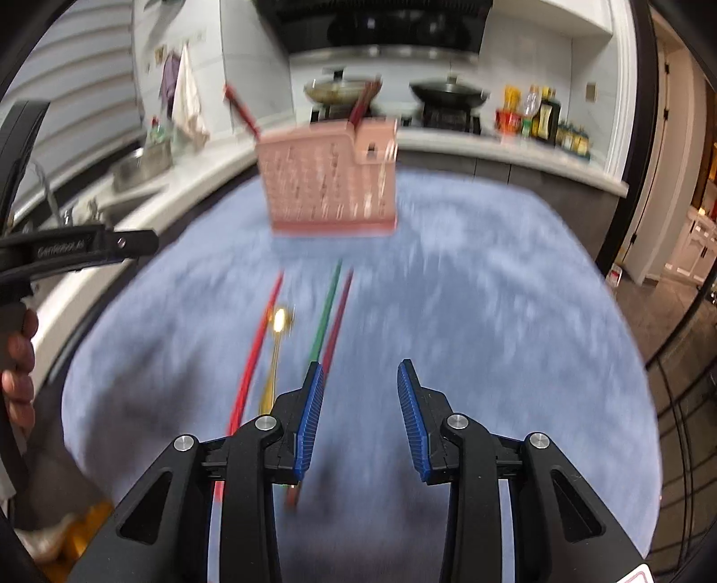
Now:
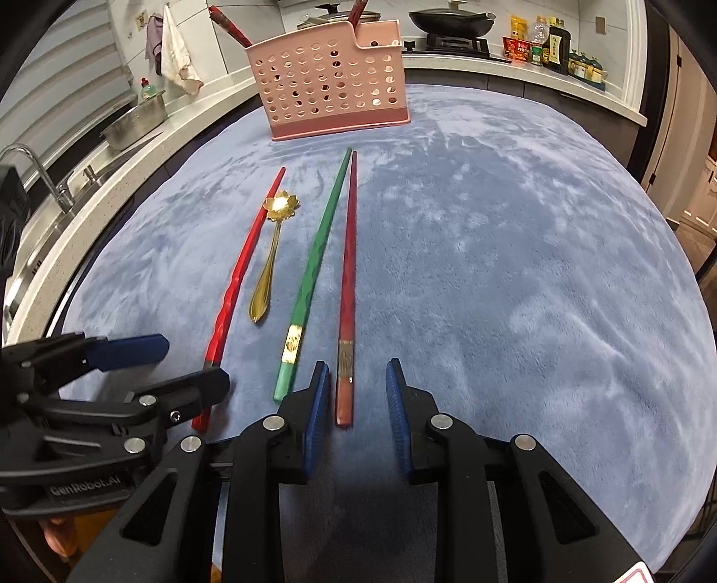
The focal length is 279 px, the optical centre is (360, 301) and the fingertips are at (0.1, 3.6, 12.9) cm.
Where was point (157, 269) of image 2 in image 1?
[170, 355]
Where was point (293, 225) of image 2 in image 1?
[290, 341]
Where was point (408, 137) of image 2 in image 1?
[392, 250]
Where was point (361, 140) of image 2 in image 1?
[351, 250]
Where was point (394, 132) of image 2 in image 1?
[381, 244]
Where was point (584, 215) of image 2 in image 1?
[535, 337]
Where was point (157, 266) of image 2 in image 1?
[170, 352]
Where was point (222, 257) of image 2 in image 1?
[230, 361]
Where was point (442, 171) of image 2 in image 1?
[417, 297]
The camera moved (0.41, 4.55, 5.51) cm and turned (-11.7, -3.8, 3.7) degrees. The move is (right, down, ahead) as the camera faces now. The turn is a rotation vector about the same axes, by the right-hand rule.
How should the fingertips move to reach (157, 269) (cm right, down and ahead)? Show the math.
Same point in image 1: (170, 355)
Lens distortion: too large to triangulate
Estimated depth ≈ 19.8 cm
Right of the camera ≈ -18.0 cm
Down from the camera ≈ -2.9 cm
From the fingertips = (right, down, depth) - fingertips = (-18.0, -2.9, 19.8) - (0.1, 3.6, 12.9) = (-18.1, -6.5, 6.9) cm
Between the fingers? no
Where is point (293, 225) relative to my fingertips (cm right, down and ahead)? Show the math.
Same point in image 1: (290, 341)
Lens distortion: too large to triangulate
Estimated depth ≈ 19.5 cm
Right of the camera ≈ -4.9 cm
Down from the camera ≈ -5.5 cm
From the fingertips = (right, down, depth) - fingertips = (-4.9, -5.5, 19.5) - (0.1, 3.6, 12.9) = (-5.0, -9.1, 6.6) cm
Between the fingers? no
